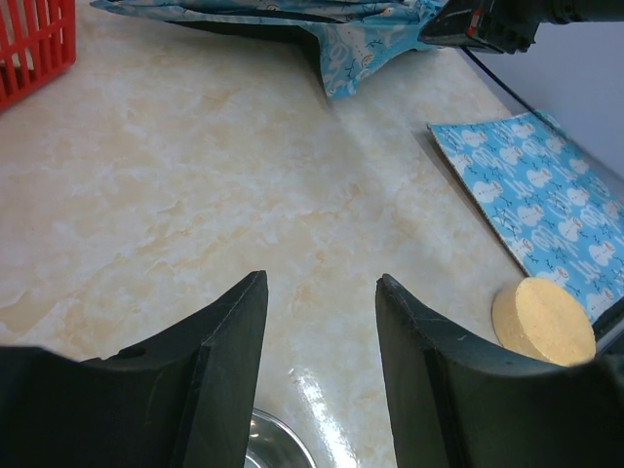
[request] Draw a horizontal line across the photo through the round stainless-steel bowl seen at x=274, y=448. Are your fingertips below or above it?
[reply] Above
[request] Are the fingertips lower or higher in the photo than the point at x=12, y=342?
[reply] Higher
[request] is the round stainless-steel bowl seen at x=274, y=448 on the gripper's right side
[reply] No
